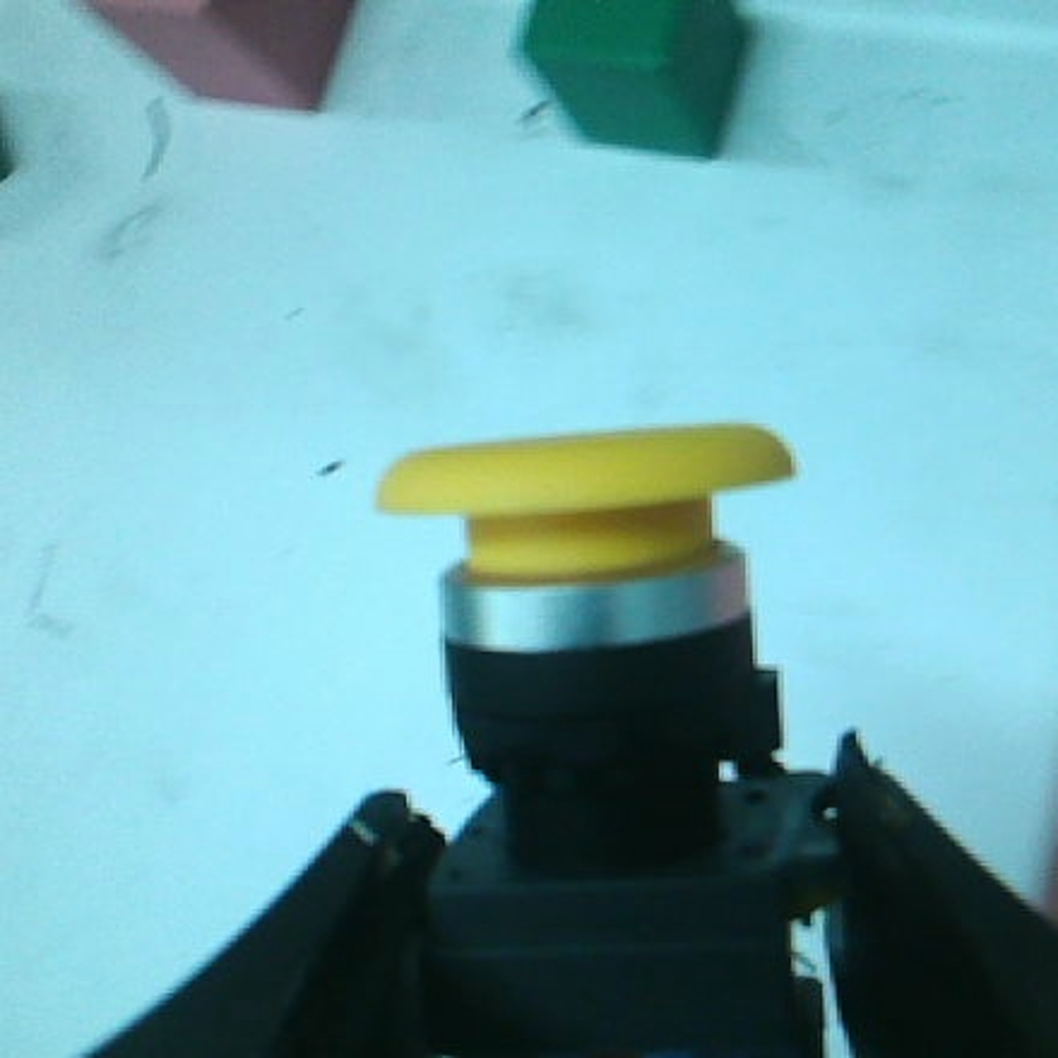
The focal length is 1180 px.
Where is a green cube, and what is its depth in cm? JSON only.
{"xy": [640, 70], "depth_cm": 32.8}
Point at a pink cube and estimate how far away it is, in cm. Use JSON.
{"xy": [234, 49], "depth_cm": 38.9}
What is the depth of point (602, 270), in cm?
37.0
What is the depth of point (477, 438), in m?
0.370
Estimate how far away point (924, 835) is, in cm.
9.7
